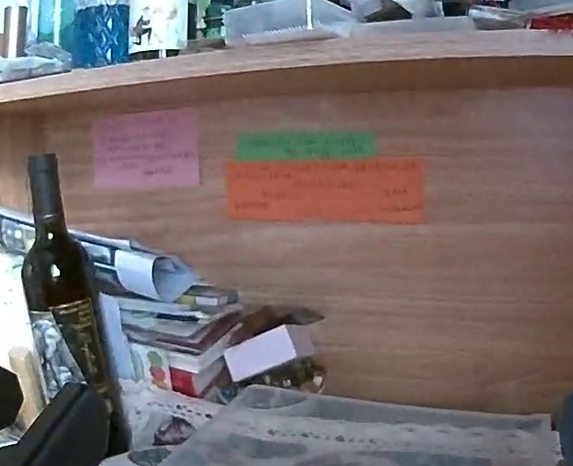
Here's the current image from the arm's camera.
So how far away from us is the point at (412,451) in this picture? 45.1 cm
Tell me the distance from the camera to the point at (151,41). 36.4 cm
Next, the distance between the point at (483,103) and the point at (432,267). 16.5 cm
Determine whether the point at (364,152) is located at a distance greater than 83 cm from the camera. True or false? false
